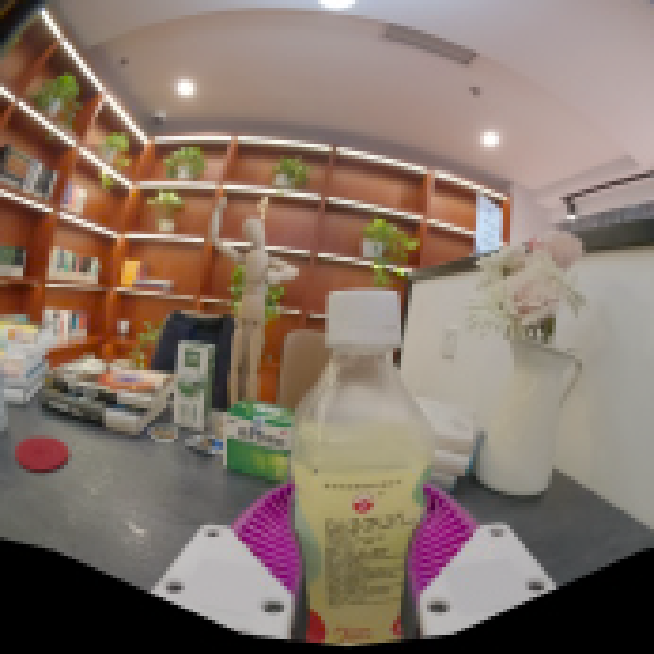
Operator: camera-to-point (202,353) minus camera-to-white vase near (519,425)?
Robot: 0.10 m
Operator: Find the depth of point (243,175).
Robot: 2.41 m
Operator: What's the camera depth reading for point (296,228)?
Robot: 2.47 m
Operator: For this image, determine the depth of point (277,455).
Robot: 0.35 m
Operator: What distance separates point (107,485) from the camera?
Robot: 0.26 m
Operator: i need the depth for point (538,213)
Robot: 2.34 m
Operator: From where this photo was taken, how far away is point (455,190)?
Robot: 2.54 m
